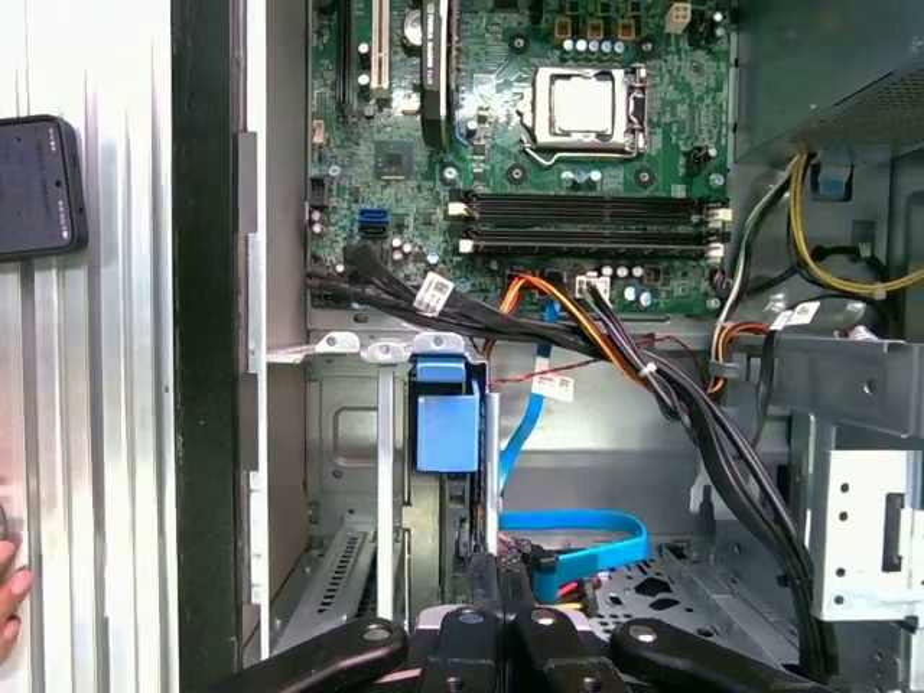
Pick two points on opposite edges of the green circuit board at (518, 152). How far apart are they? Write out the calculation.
Actual size: about 24.1 cm
Edges: (311, 147), (725, 158)
Size in pixels = sqrt((725 - 311)^2 + (158 - 147)^2) = 414 px
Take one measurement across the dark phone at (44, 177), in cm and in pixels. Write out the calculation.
Actual size: about 8.0 cm
Edges: (44, 116), (44, 256)
Size in pixels = 256 - 116 = 140 px
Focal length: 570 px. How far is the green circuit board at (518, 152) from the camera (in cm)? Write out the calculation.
Distance = focal length * actual size / size in pixels = 570 * 24.1 / 414 = 33.2 cm
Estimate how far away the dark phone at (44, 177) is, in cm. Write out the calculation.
Distance = focal length * actual size / size in pixels = 570 * 8.0 / 140 = 32.6 cm
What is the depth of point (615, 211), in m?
0.326
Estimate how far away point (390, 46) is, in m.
0.321
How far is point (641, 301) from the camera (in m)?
0.330
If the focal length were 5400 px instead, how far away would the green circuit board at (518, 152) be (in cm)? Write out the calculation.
Distance = focal length * actual size / size in pixels = 5400 * 24.1 / 414 = 314.3 cm
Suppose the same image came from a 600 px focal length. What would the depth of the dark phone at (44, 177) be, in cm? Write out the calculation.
Distance = focal length * actual size / size in pixels = 600 * 8.0 / 140 = 34.3 cm
